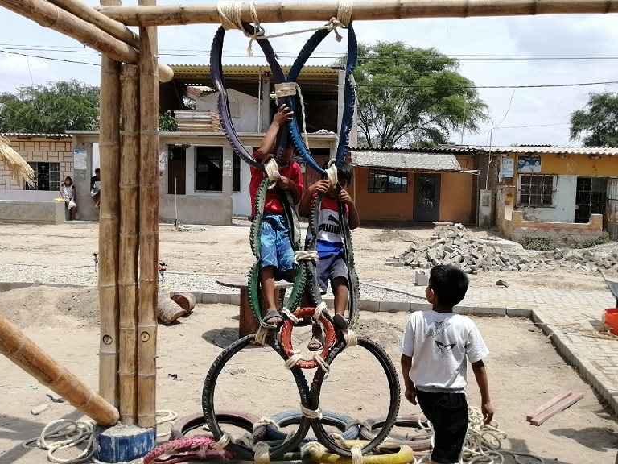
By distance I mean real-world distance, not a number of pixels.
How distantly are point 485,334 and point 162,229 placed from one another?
14000mm

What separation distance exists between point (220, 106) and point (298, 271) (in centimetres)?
108

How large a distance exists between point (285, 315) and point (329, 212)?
718 millimetres

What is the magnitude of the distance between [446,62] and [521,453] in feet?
101

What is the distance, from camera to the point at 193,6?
12.2 feet

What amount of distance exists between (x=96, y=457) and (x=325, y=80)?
20335 millimetres

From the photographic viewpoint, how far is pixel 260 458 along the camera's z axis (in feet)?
11.7

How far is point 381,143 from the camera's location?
114ft

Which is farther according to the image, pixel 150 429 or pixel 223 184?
pixel 223 184

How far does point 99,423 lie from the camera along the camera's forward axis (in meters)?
3.88

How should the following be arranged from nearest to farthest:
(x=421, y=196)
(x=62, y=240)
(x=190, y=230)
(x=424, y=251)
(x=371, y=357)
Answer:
(x=371, y=357) → (x=424, y=251) → (x=62, y=240) → (x=190, y=230) → (x=421, y=196)

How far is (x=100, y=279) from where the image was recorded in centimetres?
391

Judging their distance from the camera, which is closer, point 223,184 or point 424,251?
point 424,251

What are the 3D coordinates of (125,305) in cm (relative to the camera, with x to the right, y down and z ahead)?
(-116, 47, 390)

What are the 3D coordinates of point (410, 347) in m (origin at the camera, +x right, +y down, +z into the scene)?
(0.52, 0.59, 3.11)

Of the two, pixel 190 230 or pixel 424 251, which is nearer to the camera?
pixel 424 251

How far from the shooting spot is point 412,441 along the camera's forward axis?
394 cm

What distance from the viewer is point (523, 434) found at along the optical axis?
14.3 feet

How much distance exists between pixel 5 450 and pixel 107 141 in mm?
2102

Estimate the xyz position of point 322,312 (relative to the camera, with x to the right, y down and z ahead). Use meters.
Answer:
(0.08, 0.47, 3.59)

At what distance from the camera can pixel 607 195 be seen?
68.9 ft

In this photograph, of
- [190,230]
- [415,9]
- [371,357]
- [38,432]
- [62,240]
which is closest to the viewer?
[415,9]

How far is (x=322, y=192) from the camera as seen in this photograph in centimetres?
374
